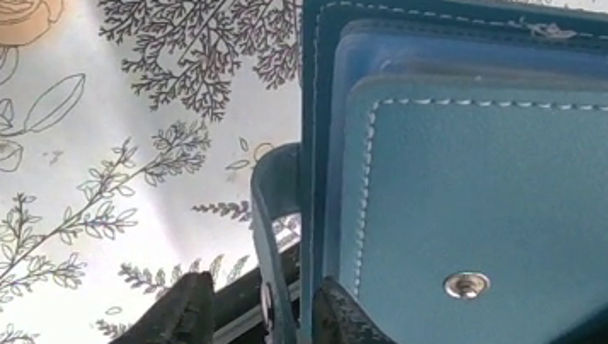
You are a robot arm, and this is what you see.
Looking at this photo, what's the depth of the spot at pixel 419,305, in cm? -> 14.8 centimetres
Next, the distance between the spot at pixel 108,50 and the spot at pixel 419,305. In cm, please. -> 10.5 centimetres
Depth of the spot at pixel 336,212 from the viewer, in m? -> 0.137 metres
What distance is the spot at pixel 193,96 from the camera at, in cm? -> 21.1 centimetres
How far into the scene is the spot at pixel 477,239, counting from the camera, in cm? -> 13.6 centimetres
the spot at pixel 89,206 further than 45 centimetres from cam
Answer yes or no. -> no
